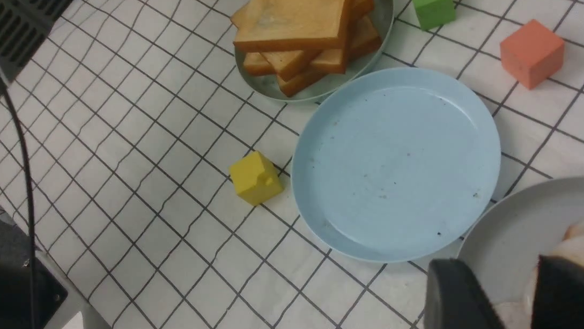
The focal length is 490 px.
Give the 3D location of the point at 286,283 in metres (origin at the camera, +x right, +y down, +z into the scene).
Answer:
(-0.005, 0.109, 0.444)

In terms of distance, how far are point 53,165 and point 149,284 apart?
25.2cm

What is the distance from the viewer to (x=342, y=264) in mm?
428

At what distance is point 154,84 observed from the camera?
63.3 cm

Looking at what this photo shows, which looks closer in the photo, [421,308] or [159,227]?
[421,308]

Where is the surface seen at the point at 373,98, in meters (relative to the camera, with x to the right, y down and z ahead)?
(0.081, -0.066, 0.483)

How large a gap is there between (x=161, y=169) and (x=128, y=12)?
0.284 metres

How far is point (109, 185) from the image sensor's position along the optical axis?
593mm

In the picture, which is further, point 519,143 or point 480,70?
point 480,70

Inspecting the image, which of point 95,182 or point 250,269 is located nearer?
point 250,269

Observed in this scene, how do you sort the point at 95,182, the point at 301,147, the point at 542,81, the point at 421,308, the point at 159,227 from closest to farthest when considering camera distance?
the point at 421,308 → the point at 542,81 → the point at 301,147 → the point at 159,227 → the point at 95,182

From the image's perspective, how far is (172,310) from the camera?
19.05 inches

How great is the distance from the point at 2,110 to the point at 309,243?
569mm

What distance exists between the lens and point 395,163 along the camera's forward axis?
445 millimetres

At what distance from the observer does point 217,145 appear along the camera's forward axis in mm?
548

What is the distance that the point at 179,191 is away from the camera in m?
0.543

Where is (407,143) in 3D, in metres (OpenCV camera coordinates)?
(0.107, -0.019, 0.449)

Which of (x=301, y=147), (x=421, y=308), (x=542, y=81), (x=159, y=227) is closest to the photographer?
(x=421, y=308)

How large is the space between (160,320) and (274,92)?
0.265 meters

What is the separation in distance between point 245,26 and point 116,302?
318 millimetres

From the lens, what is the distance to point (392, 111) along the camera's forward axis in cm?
46.8

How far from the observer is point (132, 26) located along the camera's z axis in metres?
0.703

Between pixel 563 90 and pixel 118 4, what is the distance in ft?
2.009
